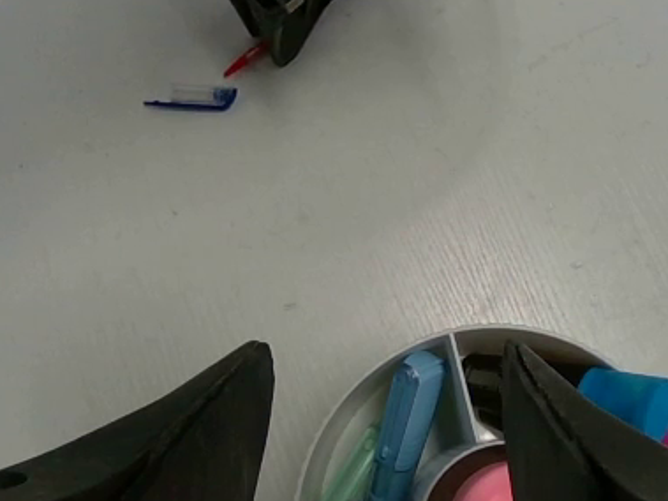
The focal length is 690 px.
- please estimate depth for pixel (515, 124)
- approximately 380 millimetres
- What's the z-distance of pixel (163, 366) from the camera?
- approximately 358 millimetres
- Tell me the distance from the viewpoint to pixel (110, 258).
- approximately 377 millimetres
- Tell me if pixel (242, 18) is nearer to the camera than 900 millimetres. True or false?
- true
